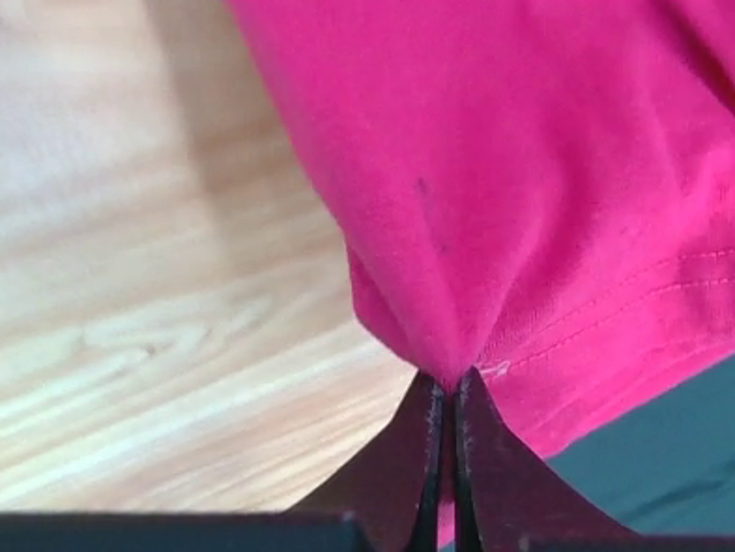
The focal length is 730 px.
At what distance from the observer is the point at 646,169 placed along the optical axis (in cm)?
18.3

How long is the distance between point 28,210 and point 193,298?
1.78 inches

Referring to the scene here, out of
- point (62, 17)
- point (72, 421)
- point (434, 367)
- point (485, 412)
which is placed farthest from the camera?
point (72, 421)

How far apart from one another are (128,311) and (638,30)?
16.0 centimetres

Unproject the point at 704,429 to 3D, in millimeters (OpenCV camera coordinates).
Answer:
(131, 60, 269)

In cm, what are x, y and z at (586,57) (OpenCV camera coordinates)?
(6.0, -6.0, 19.6)

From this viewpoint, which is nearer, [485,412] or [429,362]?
[485,412]

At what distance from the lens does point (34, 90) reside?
18.2 cm

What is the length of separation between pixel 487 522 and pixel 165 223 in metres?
0.147

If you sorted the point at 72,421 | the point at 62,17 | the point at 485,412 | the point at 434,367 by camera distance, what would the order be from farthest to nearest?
the point at 72,421 > the point at 62,17 > the point at 434,367 > the point at 485,412

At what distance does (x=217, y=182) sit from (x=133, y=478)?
0.090 meters

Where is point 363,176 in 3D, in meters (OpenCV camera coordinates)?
(-0.001, -0.023, 0.173)

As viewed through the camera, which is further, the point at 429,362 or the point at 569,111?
the point at 569,111

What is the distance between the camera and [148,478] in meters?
0.220

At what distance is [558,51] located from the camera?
0.645ft

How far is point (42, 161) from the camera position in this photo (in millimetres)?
187

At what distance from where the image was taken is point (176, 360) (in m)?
0.211

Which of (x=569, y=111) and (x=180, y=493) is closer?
(x=569, y=111)

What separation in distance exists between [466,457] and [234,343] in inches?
5.08

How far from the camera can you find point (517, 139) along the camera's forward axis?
0.189m

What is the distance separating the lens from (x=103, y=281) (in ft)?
0.655

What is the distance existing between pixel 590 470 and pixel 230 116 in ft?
0.572

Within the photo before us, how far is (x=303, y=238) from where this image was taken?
0.687 feet
